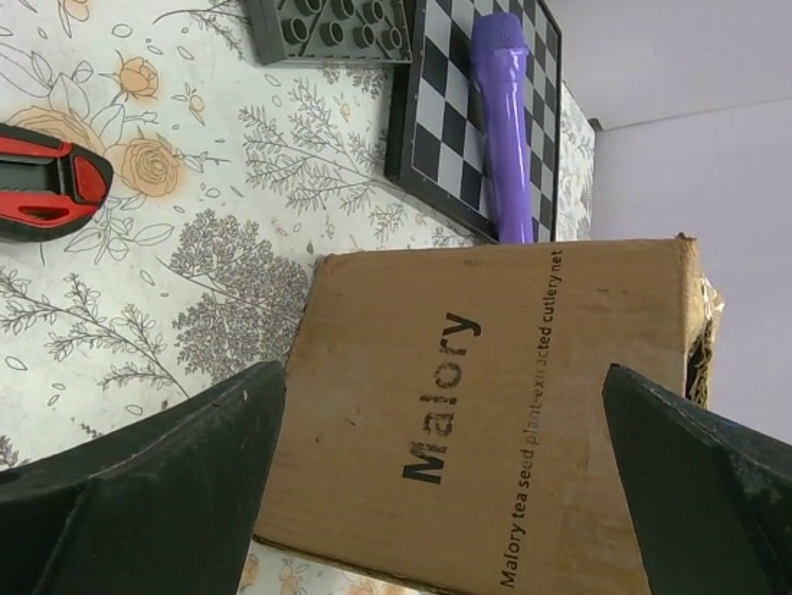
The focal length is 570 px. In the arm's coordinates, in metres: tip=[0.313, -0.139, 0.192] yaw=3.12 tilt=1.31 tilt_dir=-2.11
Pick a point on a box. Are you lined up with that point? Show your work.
Box: at (447, 466)
Where the gripper would land if lowered straight down: (77, 373)
Error right in the image ≈ 0.101 m
Error up in the image ≈ -0.040 m
Image right, in the arm's axes = (cos(yaw), sin(yaw)) = (cos(3.12), sin(3.12)) = (-1.000, 0.022)
Image up, in the arm's axes = (-sin(yaw), cos(yaw)) = (-0.022, -1.000)
Move = error right · image right + error up · image up = 0.101 · (-1.000, 0.022) + (-0.040) · (-0.022, -1.000) = (-0.100, 0.042) m
Target = tip + move = (0.313, -0.139) + (-0.100, 0.042) = (0.213, -0.097) m
Distance to move = √((-0.100)² + 0.042²) = 0.108 m
Lined up (within 0.02 m)? 0.108 ≥ 0.02, so no
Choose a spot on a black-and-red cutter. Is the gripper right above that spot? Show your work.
Black-and-red cutter: at (55, 182)
Where the gripper would land if lowered straight down: (77, 373)
Error right in the image ≈ -0.023 m
Error up in the image ≈ 0.072 m
Image right, in the arm's axes = (cos(yaw), sin(yaw)) = (cos(3.12), sin(3.12)) = (-1.000, 0.022)
Image up, in the arm's axes = (-sin(yaw), cos(yaw)) = (-0.022, -1.000)
Move = error right · image right + error up · image up = -0.023 · (-1.000, 0.022) + 0.072 · (-0.022, -1.000) = (0.021, -0.073) m
Target = tip + move = (0.313, -0.139) + (0.021, -0.073) = (0.334, -0.212) m
Distance to move = √(0.021² + (-0.073)²) = 0.076 m
Lined up (within 0.02 m)? 0.076 ≥ 0.02, so no
